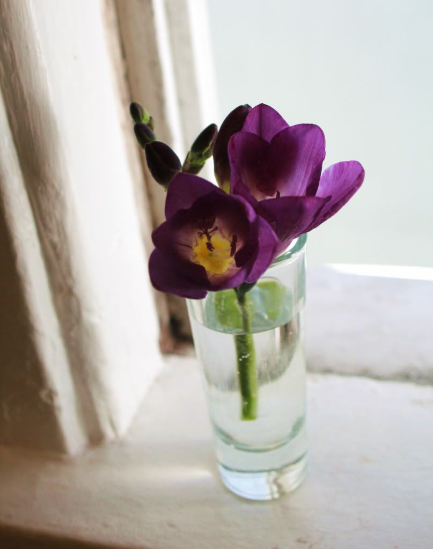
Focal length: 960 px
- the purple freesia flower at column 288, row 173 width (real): 4 cm
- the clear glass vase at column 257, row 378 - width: 4 cm
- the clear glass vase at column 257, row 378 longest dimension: 11 cm
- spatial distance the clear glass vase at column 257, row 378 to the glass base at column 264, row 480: 6 cm
